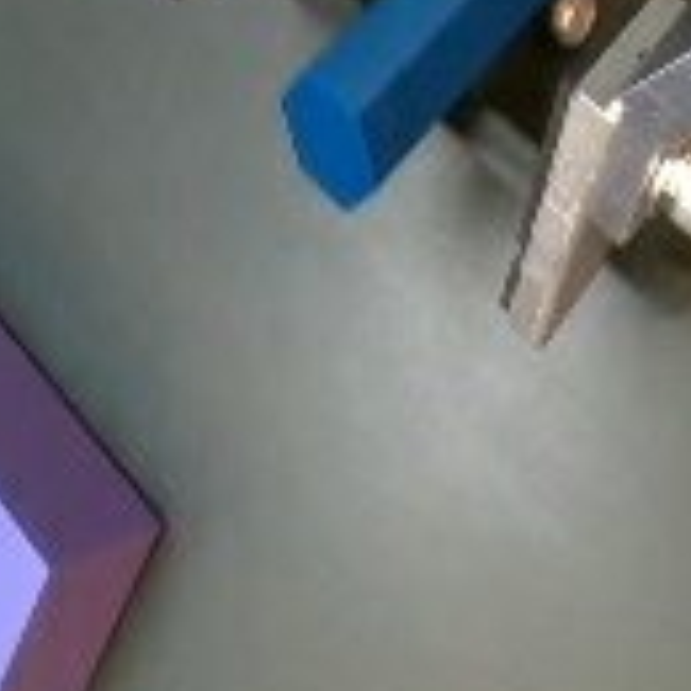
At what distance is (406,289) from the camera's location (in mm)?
226

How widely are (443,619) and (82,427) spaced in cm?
11.8

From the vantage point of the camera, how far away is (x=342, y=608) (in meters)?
0.234

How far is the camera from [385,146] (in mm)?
144

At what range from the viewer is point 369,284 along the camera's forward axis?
23.0cm

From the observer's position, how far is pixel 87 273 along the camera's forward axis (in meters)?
0.263

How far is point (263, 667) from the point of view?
0.243 meters

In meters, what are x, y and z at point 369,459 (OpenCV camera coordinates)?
(0.006, 0.023, 0.231)

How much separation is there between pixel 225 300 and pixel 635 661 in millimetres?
130

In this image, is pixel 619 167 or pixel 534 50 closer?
pixel 619 167

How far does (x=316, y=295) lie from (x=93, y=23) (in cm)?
10.3

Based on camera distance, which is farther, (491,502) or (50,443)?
(50,443)

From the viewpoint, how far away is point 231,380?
24.5 cm

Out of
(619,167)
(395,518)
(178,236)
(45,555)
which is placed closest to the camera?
(619,167)

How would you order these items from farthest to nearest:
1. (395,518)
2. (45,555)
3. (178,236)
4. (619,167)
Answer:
1. (178,236)
2. (395,518)
3. (45,555)
4. (619,167)

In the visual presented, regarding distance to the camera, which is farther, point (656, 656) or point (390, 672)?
point (390, 672)

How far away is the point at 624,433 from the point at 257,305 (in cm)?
10.2

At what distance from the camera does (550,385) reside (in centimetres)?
21.4

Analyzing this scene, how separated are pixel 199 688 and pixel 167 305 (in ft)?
0.283

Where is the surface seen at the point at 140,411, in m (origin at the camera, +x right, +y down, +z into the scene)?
(-0.063, 0.015, 0.256)

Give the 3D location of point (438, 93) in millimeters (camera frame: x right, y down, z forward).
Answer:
(17, -35, 152)

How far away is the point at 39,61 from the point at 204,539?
13.1 cm

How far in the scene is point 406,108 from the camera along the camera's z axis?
0.480ft
